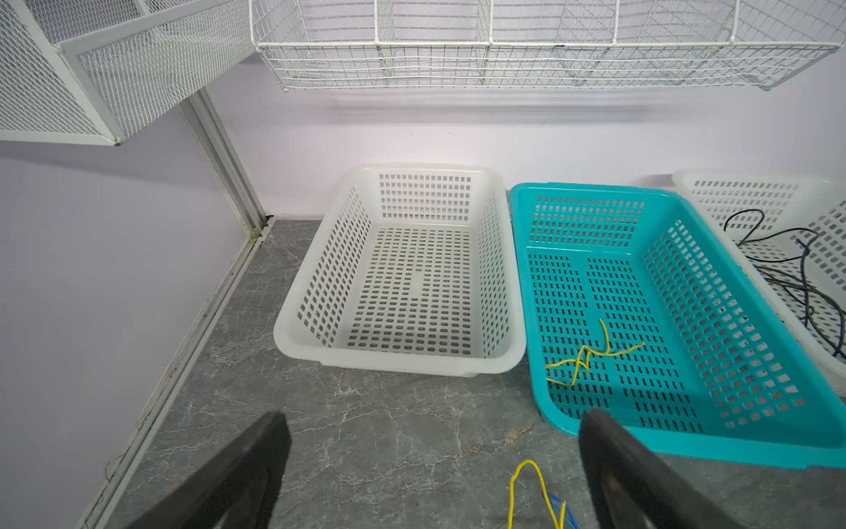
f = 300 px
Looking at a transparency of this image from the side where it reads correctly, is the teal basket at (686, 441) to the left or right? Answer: right
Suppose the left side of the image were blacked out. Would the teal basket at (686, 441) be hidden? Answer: no
